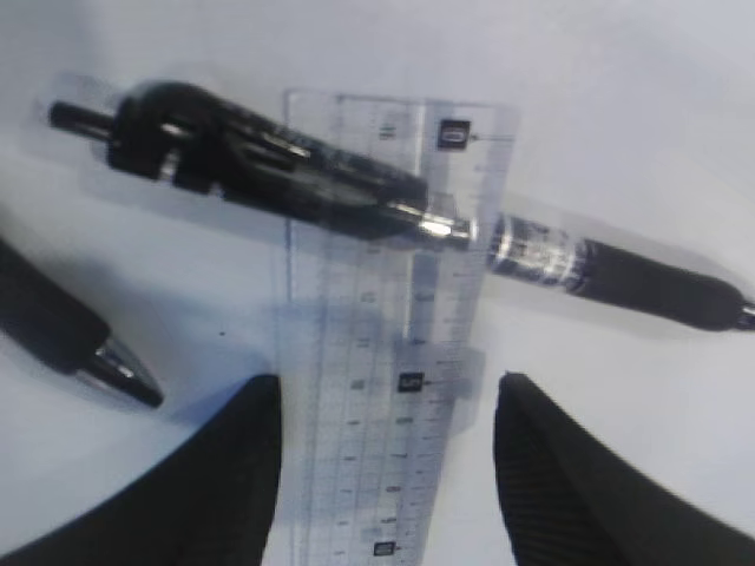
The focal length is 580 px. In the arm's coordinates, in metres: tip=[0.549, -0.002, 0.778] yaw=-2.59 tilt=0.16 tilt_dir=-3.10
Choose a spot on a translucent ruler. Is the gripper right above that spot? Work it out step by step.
Translucent ruler: at (391, 354)
Going straight down, the gripper lands at: (387, 410)
Gap right in the image: about 0.001 m
Gap up in the image: about 0.013 m
Image right, in the arm's axes = (cos(yaw), sin(yaw)) = (cos(-2.59), sin(-2.59)) = (-0.852, -0.524)
Image up, in the arm's axes = (-sin(yaw), cos(yaw)) = (0.524, -0.852)
Move = gap right * image right + gap up * image up = 0.001 * (-0.852, -0.524) + 0.013 * (0.524, -0.852) = (0.006, -0.012) m
Goal = tip + move = (0.549, -0.002) + (0.006, -0.012) = (0.555, -0.014) m
Length of the move = sqrt(0.006^2 + (-0.012)^2) = 0.013 m
Lined up (within 0.02 m)? 0.013 < 0.02, so yes
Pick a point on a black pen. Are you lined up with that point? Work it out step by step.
Black pen: at (295, 165)
Going straight down, the gripper lands at: (387, 410)
Gap right in the image: about -0.016 m
Gap up in the image: about 0.054 m
Image right, in the arm's axes = (cos(yaw), sin(yaw)) = (cos(-2.59), sin(-2.59)) = (-0.852, -0.524)
Image up, in the arm's axes = (-sin(yaw), cos(yaw)) = (0.524, -0.852)
Move = gap right * image right + gap up * image up = -0.016 * (-0.852, -0.524) + 0.054 * (0.524, -0.852) = (0.042, -0.038) m
Goal = tip + move = (0.549, -0.002) + (0.042, -0.038) = (0.591, -0.040) m
Length of the move = sqrt(0.042^2 + (-0.038)^2) = 0.057 m
Lined up (within 0.02 m)? 0.057 >= 0.02, so no
